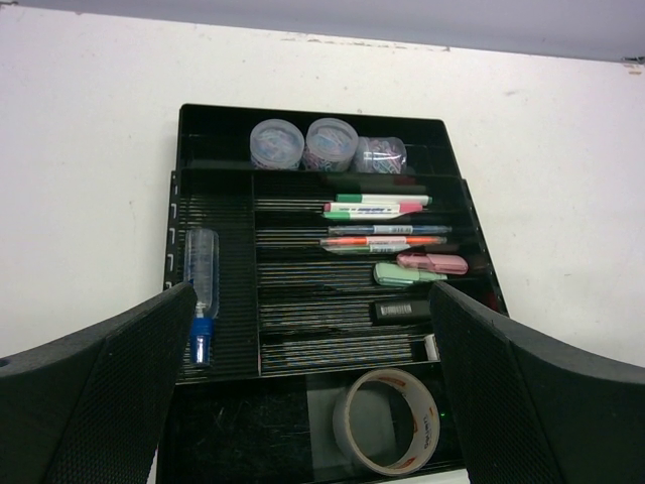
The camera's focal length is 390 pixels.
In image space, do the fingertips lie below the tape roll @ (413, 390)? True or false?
False.

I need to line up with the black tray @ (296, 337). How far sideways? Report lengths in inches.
1 inch left, more or less.

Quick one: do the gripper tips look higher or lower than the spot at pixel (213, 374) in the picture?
The gripper tips are higher in the picture.

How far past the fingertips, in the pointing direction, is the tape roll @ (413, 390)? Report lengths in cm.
Estimated 6 centimeters.

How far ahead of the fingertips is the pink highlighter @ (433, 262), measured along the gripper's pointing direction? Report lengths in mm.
194 millimeters in the pointing direction.

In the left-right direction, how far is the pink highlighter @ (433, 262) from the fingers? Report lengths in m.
Roughly 0.13 meters right.

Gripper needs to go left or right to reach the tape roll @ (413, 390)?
Hmm, right.

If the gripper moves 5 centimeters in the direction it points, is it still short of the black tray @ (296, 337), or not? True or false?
True

